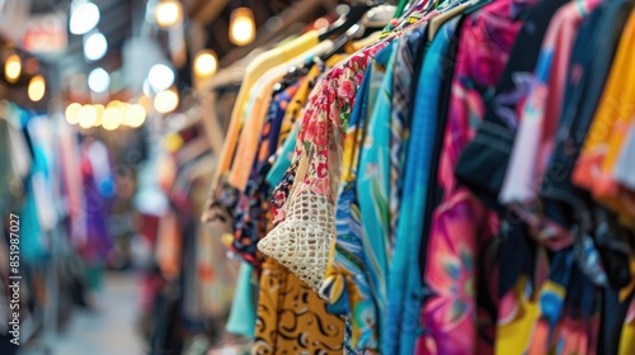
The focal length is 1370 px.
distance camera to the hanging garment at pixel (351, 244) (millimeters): 2897
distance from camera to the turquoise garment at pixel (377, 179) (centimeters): 284.7
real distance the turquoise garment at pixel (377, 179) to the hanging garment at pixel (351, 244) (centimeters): 15.6
